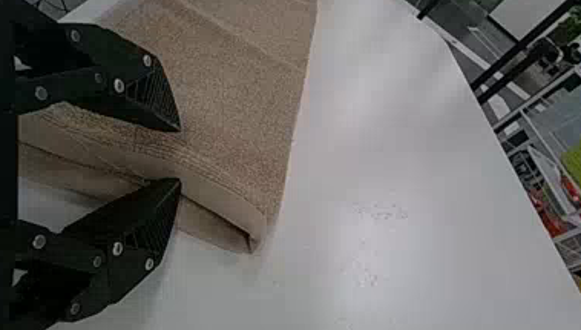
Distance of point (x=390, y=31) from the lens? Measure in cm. That's 64.4 cm.
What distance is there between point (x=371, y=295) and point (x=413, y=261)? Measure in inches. 2.5 in
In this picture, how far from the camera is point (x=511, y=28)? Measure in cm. 680.9 cm or so.
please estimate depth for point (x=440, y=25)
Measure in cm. 554.5 cm from the camera.
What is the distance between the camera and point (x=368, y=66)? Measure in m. Roughly 0.475 m from the viewpoint.
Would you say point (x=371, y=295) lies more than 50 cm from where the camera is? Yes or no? no
